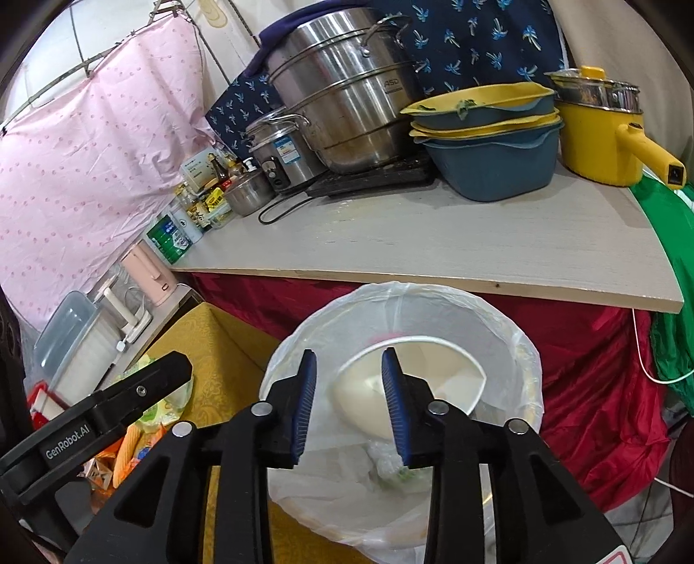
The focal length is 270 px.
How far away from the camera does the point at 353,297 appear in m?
0.292

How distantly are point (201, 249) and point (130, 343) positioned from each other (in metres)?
0.448

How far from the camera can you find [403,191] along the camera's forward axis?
0.447m

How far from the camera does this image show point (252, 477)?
5.2cm

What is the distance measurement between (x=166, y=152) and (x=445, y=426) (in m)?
1.403

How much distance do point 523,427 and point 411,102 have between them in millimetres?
507

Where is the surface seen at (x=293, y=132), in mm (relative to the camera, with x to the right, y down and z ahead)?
(-150, -432, 630)

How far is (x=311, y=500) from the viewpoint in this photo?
0.168 metres

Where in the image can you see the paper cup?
[444,368]

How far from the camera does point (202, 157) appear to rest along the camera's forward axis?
1.069 metres

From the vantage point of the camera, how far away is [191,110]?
2.973ft

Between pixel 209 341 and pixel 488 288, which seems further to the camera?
pixel 209 341

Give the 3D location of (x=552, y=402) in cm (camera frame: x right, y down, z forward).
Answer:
(46.5, 25.3, 44.2)

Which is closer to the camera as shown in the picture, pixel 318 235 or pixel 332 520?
pixel 332 520

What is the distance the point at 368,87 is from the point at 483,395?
47.5 cm

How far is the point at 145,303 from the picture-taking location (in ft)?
2.738

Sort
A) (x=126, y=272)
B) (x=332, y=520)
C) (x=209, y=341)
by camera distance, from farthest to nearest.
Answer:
(x=126, y=272), (x=209, y=341), (x=332, y=520)

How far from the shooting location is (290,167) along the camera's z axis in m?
0.684
